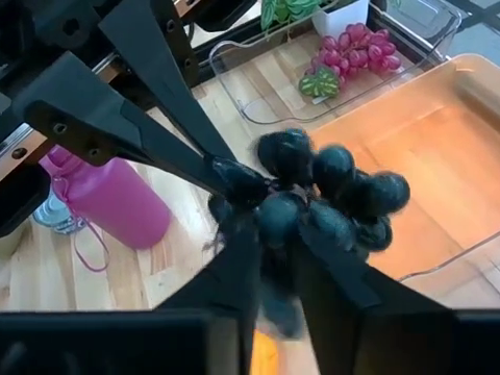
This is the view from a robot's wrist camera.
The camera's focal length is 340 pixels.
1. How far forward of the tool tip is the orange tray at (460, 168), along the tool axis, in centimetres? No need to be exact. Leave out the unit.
26
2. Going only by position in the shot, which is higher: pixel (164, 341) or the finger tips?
the finger tips
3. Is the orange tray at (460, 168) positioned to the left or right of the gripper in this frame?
right
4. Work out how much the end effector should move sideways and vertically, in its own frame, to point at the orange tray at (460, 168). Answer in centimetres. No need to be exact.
right: 22 and down: 6
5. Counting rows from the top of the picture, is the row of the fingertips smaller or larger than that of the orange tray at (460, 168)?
larger
